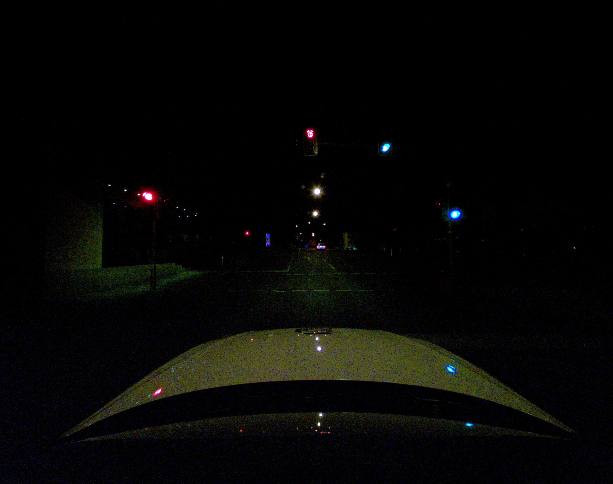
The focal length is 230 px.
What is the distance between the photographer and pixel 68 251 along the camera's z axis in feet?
20.8

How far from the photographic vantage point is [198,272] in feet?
38.0

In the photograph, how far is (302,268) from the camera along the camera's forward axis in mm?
13831

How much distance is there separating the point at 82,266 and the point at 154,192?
118 inches

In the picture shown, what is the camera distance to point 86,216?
686cm

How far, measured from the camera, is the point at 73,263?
6449mm

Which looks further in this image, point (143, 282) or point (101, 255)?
point (143, 282)

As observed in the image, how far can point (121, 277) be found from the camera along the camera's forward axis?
26.4 feet

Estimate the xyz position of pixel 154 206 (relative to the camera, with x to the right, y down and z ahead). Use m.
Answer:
(-5.19, -1.11, 7.62)

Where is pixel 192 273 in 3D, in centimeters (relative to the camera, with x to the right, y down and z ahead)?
(-586, 159, 1140)

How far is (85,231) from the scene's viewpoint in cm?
683

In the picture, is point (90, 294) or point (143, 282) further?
point (143, 282)

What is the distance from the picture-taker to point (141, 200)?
8.65 meters

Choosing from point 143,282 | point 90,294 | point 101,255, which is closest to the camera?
point 90,294

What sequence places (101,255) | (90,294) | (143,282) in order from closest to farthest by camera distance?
(90,294)
(101,255)
(143,282)

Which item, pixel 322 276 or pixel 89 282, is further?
pixel 322 276

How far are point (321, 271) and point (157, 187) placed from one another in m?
8.32

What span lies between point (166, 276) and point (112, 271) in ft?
8.72

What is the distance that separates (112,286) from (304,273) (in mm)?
7390

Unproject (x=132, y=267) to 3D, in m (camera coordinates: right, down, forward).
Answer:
(-6.65, 0.99, 8.53)

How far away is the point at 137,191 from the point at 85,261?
2.48m

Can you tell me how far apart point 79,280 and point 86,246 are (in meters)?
0.97

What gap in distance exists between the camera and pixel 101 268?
7304 mm
